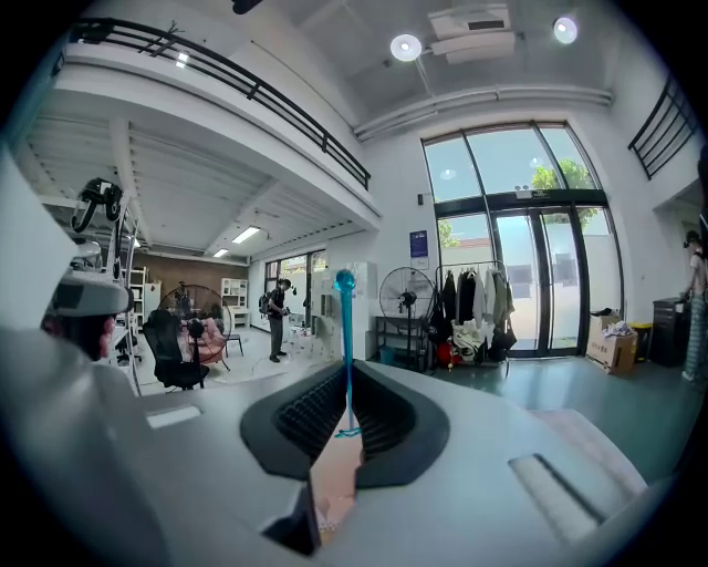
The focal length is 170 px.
Prompt: Check whether the distance from the camera to the point at (496, 220) is below 4 metres.
Response: yes

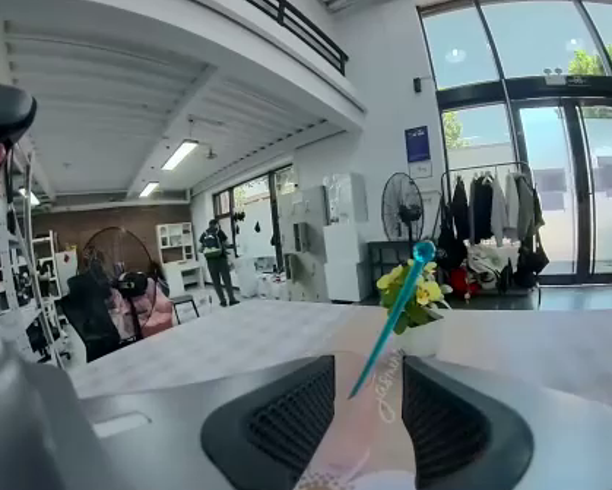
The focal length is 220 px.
Prompt: Check whether the distance from the camera to the point at (446, 110) is below 1 metre.
Response: no

